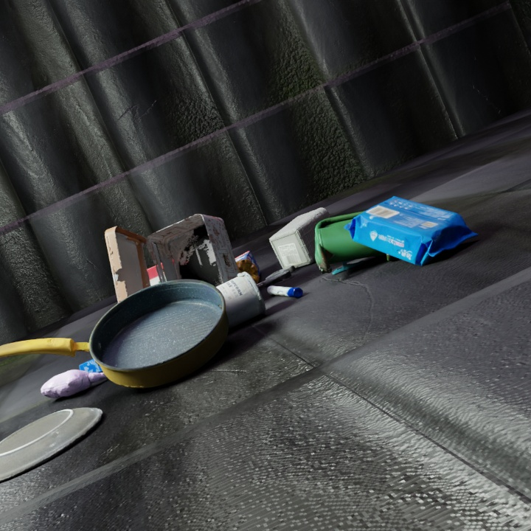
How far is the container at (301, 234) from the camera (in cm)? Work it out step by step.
Edges: (269, 243), (329, 215)
Actual span ≈ 13.4 cm
Span in the image = √((329 - 269)² + (243 - 215)²) = 66 px
Focal length ≈ 680 px
Depth = focal length × actual span / span in the image = 680 × 13.4 / 66 = 138.1 cm
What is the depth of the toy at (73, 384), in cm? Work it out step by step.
Edges: (42, 395), (101, 372)
Actual span ≈ 10.2 cm
Span in the image = √((101 - 42)² + (395 - 372)²) = 63 px
Depth = focal length × actual span / span in the image = 680 × 10.2 / 63 = 110.1 cm
